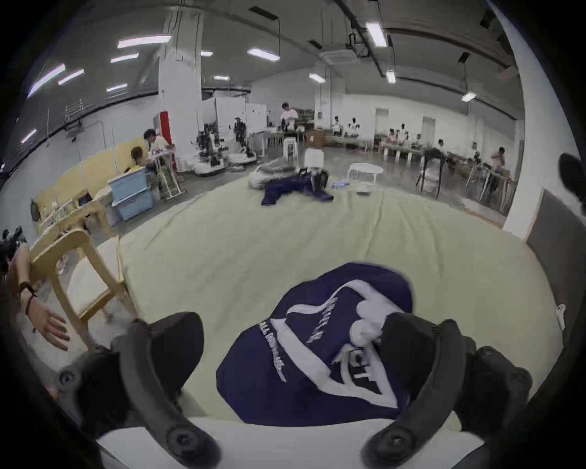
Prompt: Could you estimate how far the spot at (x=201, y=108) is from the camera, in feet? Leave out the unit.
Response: 10.1

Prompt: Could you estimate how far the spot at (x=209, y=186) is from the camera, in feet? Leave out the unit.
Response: 8.7

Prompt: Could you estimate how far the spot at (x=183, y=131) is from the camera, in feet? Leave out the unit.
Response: 10.1

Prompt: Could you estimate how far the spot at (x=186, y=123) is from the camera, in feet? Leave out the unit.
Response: 9.9

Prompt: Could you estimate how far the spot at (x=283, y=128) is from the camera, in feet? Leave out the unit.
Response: 15.7

